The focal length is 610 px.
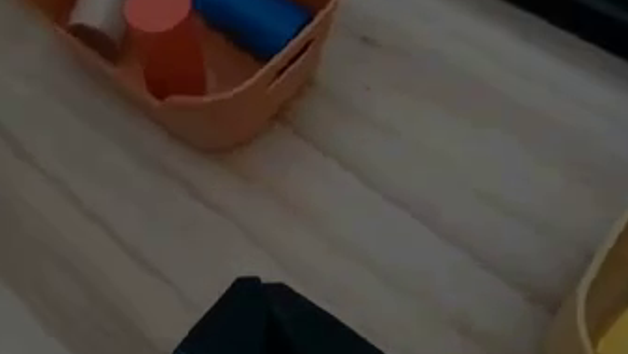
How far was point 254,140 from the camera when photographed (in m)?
0.298

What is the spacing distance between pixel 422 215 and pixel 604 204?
0.255 feet

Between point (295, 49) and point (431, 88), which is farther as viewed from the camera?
point (431, 88)

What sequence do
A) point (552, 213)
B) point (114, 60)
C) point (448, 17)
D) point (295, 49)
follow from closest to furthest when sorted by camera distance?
point (295, 49) → point (552, 213) → point (114, 60) → point (448, 17)

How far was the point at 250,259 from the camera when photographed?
27.0cm

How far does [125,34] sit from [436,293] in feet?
0.650

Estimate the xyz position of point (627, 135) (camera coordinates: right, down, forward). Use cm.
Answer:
(14.0, -1.9, 30.5)

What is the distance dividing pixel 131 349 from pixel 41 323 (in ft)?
0.142

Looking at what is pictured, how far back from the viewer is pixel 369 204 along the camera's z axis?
0.285 metres

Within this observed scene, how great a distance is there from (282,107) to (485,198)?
103mm

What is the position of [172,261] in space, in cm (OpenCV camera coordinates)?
(-6.4, 3.8, 26.8)

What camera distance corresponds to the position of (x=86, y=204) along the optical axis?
0.917 feet

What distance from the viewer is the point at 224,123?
26.2cm

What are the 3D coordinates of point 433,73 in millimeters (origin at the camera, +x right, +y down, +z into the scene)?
(57, -51, 318)

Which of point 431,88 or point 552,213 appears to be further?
point 431,88

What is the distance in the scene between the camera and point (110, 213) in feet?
0.910

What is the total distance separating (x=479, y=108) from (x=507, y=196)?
47 mm

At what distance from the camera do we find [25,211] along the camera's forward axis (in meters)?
0.276

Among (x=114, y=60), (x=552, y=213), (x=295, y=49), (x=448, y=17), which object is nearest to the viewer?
(x=295, y=49)

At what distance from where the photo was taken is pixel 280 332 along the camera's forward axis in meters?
0.083

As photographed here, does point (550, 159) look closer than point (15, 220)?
No

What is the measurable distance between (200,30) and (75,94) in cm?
7.5

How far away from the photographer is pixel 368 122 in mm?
304
